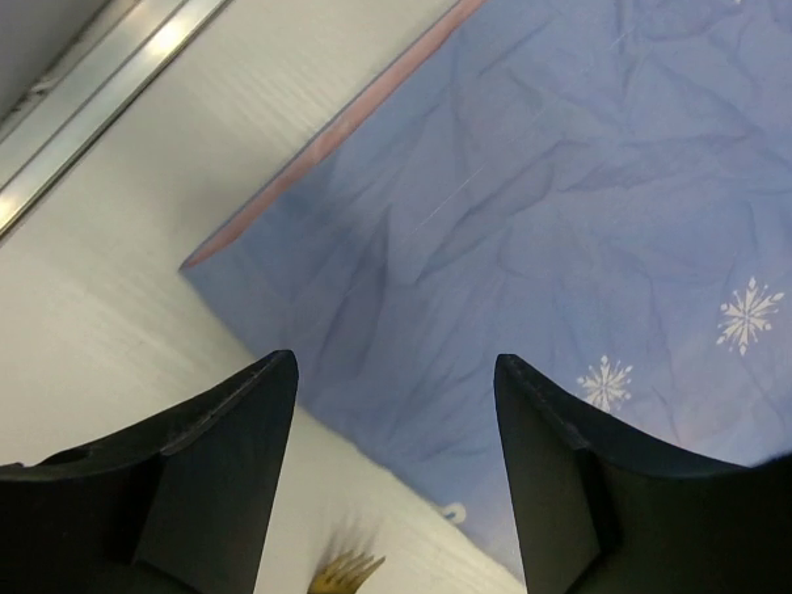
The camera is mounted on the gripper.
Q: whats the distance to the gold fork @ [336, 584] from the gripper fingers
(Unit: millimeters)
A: I estimate 161 mm.
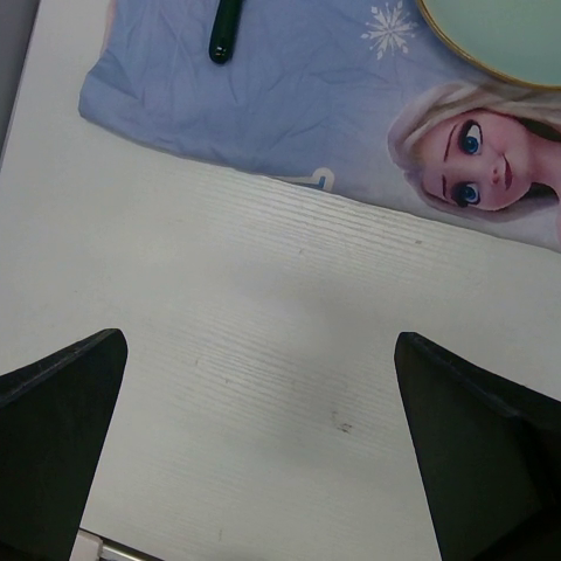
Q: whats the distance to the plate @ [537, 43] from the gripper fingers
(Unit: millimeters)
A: I estimate 255 mm.
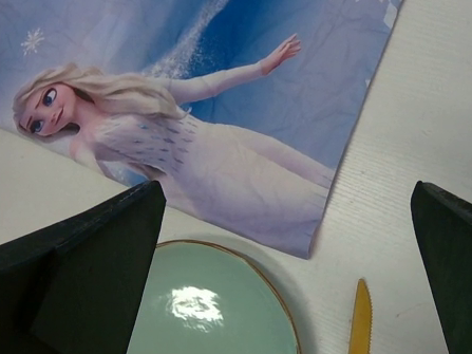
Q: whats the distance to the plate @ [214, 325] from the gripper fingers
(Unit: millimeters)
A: I estimate 247 mm.
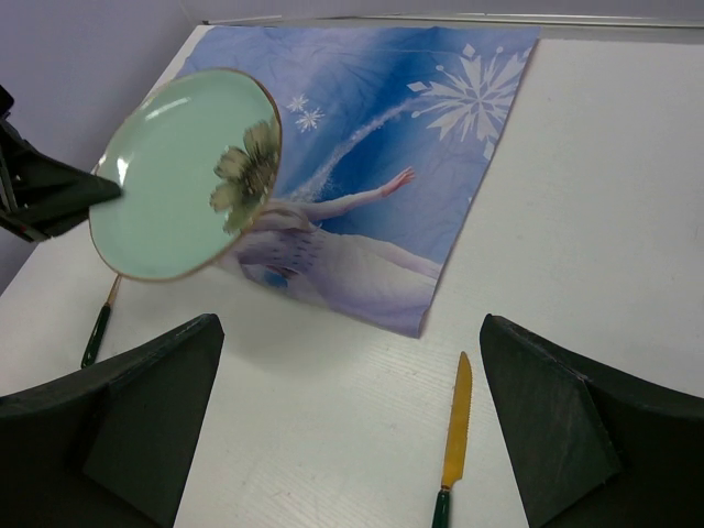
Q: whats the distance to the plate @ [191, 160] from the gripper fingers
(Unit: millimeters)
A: I estimate 296 mm.
